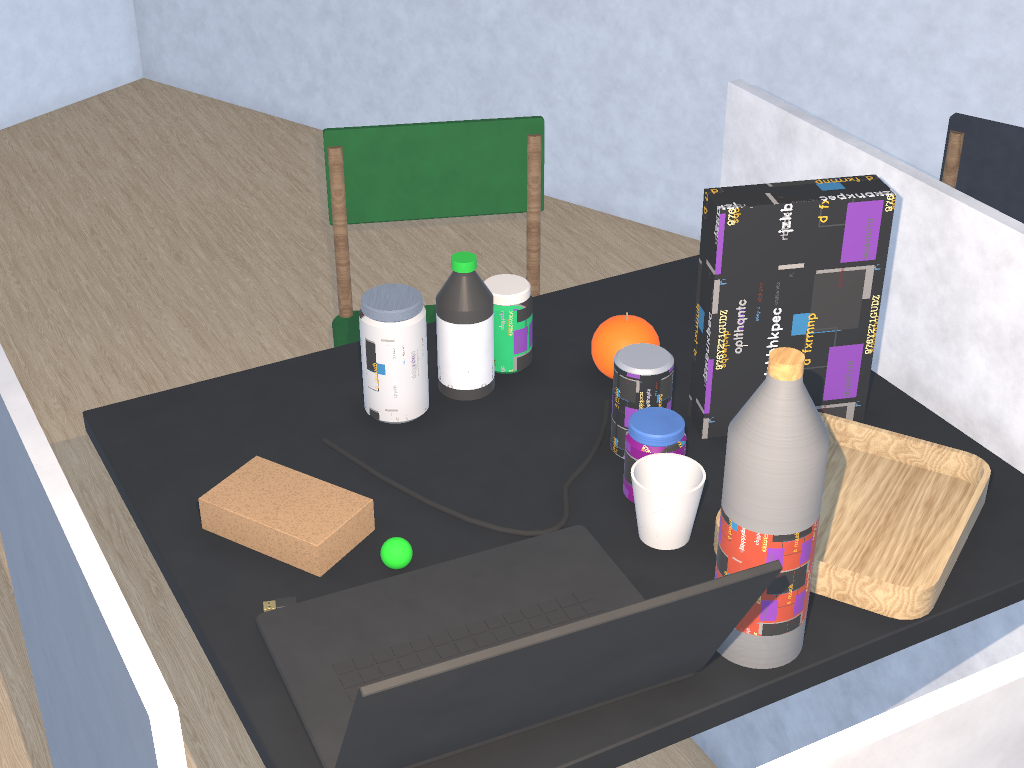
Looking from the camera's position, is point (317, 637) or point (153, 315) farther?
point (153, 315)

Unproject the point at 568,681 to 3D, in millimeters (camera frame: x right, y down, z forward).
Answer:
(47, 247, 1228)

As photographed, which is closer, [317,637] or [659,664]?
[659,664]

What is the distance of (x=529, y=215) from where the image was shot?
9.531 feet

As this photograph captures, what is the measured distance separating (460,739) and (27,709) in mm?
1655

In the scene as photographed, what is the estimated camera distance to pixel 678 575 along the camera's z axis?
1.493 meters

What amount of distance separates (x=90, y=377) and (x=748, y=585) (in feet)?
9.048

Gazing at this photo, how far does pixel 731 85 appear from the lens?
2.008 metres

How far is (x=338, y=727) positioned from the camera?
1294 mm

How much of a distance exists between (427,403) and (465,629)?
40.7 centimetres

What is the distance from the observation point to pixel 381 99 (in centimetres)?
482.7

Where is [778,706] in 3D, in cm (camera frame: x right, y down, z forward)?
(41.6, 50.3, 230.6)

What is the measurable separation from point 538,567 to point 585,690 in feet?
0.755

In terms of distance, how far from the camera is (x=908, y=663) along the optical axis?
197.8 cm

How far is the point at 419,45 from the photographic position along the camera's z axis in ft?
15.195

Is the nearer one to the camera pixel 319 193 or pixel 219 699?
pixel 219 699

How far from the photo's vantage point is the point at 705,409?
1.686 metres
